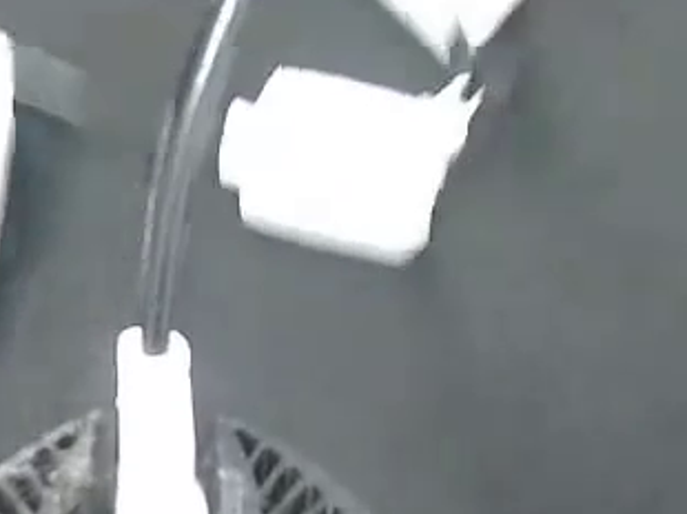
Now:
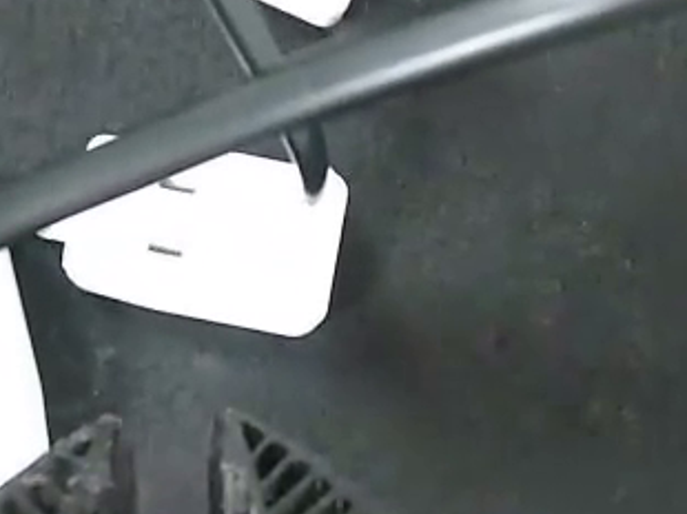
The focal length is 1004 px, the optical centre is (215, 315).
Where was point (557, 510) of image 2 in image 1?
[507, 402]
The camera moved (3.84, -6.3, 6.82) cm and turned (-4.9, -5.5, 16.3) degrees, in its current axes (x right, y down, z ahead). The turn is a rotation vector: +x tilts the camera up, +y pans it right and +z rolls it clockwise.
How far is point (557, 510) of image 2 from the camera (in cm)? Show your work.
Same point in image 1: (507, 402)
Lens distortion: small
With the camera's turn undone = (507, 402) rotated by (4.9, 5.5, -16.3) degrees = (615, 216)
Shift in y = 216 − 510 = -294 px
Pixels from centre = 216 − 315 = -99 px
Depth = (focal length × move down − pixels from centre × move ahead) / shift = (1004 × (-6.3) − (-99) × 6.82) / (-294) = (-6325.2 − (-675.18)) / (-294) = -5650.02 / (-294) = 19.2 cm
